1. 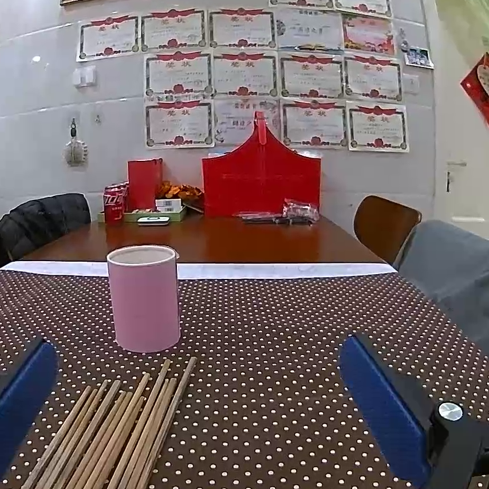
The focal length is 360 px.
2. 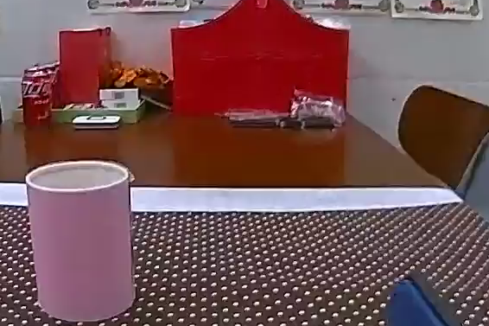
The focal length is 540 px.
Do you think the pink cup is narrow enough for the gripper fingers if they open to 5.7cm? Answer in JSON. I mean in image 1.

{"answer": false}

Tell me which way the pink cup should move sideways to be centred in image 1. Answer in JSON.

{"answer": "right"}

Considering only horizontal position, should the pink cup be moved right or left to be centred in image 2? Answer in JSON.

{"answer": "right"}

